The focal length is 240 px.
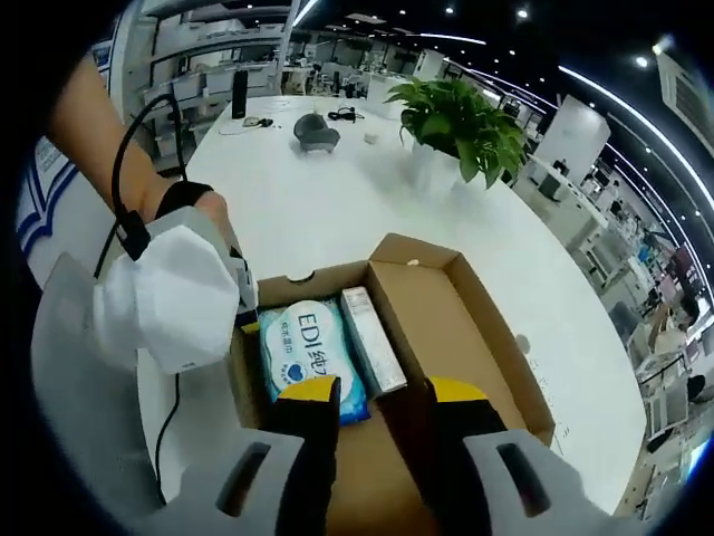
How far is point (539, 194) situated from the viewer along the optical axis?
310.3 centimetres

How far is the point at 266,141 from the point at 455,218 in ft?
1.95

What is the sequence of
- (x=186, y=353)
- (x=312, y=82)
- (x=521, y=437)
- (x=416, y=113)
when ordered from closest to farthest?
1. (x=521, y=437)
2. (x=186, y=353)
3. (x=416, y=113)
4. (x=312, y=82)

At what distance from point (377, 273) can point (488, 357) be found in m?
0.18

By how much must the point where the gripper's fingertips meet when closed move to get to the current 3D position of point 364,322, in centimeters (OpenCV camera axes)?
(-2.2, -0.6, 10.6)

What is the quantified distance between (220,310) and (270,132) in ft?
2.54

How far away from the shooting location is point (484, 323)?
29.1 centimetres

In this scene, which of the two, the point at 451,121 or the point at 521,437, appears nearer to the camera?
the point at 521,437

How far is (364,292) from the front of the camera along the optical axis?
255mm

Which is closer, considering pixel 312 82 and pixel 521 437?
pixel 521 437

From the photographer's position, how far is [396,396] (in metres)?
0.23

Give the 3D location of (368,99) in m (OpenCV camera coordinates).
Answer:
(-0.036, -0.958, 1.050)

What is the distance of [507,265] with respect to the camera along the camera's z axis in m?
0.48

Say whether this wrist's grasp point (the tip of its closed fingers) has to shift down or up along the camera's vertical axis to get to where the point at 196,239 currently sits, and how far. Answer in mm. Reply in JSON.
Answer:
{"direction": "up", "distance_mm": 71}

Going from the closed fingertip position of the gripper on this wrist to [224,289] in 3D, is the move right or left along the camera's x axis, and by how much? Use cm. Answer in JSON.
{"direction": "left", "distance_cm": 9.1}

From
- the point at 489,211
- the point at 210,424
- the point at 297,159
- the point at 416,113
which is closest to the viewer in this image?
the point at 210,424

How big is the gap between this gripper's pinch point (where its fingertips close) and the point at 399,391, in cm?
11.4

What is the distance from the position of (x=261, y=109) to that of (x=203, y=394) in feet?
3.70

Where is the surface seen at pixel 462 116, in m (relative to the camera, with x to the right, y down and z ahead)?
(0.191, -0.342, 0.407)

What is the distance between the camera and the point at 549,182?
287.5cm

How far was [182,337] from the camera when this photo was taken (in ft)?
0.26

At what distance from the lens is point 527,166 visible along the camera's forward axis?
3.22 m

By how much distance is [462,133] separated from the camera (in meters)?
0.42

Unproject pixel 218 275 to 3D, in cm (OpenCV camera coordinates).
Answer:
(-8.0, 0.1, 10.1)

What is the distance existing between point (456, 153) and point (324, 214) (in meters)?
0.34

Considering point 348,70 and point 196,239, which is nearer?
point 196,239

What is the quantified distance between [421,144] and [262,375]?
1.782ft
